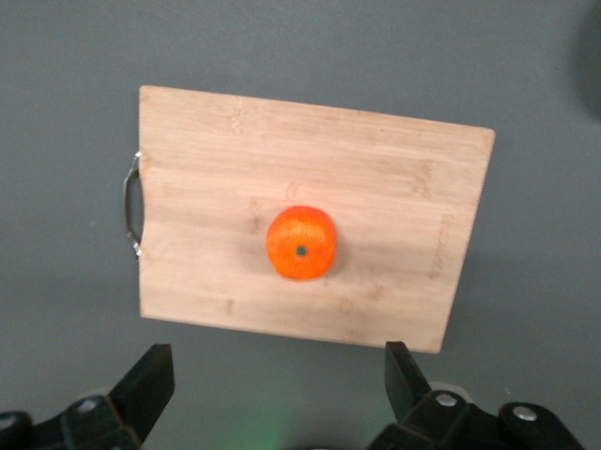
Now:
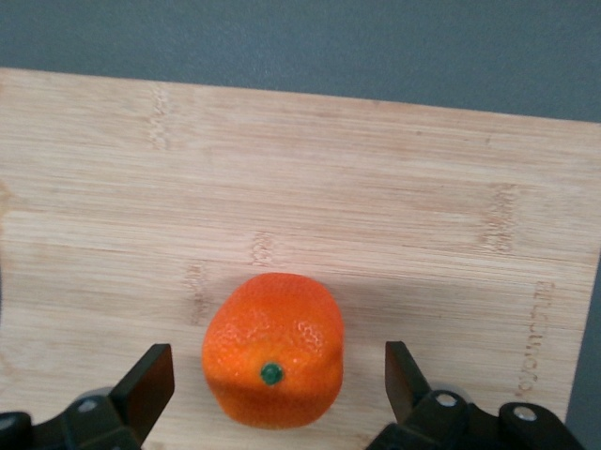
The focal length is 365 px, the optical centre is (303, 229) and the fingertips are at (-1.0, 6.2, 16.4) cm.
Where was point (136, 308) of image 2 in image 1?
[220, 224]
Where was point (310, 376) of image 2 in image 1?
[319, 253]
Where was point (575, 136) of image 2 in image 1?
[467, 134]
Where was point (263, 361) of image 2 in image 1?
[297, 246]
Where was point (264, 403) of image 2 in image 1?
[297, 265]
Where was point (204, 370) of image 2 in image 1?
[266, 251]
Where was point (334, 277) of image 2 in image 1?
[332, 208]
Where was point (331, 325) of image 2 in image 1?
[330, 231]
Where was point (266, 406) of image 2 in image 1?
[298, 267]
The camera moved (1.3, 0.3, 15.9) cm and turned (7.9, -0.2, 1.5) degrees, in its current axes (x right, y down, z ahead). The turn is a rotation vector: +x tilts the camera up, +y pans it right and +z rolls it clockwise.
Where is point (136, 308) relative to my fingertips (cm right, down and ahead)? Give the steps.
Same point in image 1: (220, 224)
Lens distortion: small
With the camera's turn undone = (220, 224) rotated by (-7.9, 0.2, -1.5) degrees = (221, 277)
Disparity in x = 221 - 136 = 85 px
Pixels from centre = 221 - 303 = -82 px
Depth = (focal length · move right - pixels from centre · move ahead) / disparity = (365 · 1.3 - (-82) · 15.9) / 85 = (474.5 - (-1303.8)) / 85 = 1778.3 / 85 = 20.9 cm
Right of the camera = (x - centre x) · depth / focal length = (136 - 303) · 20.9 / 365 = -9.6 cm
Down from the camera = (y - centre y) · depth / focal length = (308 - 229) · 20.9 / 365 = 4.5 cm
Offset = (right, down, depth) - fingertips = (-9.6, 4.5, 20.9) - (-1.0, 6.2, 16.4) = (-8.6, -1.7, 4.5) cm
Between the fingers? no
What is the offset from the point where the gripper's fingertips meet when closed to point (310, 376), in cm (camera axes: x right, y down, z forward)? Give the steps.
Same point in image 1: (319, 253)
Lens distortion: small
With the camera's turn undone = (319, 253) rotated by (-7.9, 0.2, -1.5) degrees = (322, 304)
Disparity in y = 304 - 376 = -72 px
Pixels from centre = 304 - 229 = 75 px
Depth = (focal length · move down - pixels from centre · move ahead) / disparity = (365 · 0.3 - 75 · 15.9) / (-72) = (109.5 - 1192.5) / (-72) = -1083 / (-72) = 15.0 cm
Right of the camera = (x - centre x) · depth / focal length = (310 - 303) · 15.0 / 365 = 0.3 cm
Down from the camera = (y - centre y) · depth / focal length = (376 - 229) · 15.0 / 365 = 6.0 cm
Offset = (right, down, depth) - fingertips = (0.3, 6.0, 15.0) - (-1.0, 6.2, 16.4) = (1.3, -0.2, -1.4) cm
Between the fingers? yes
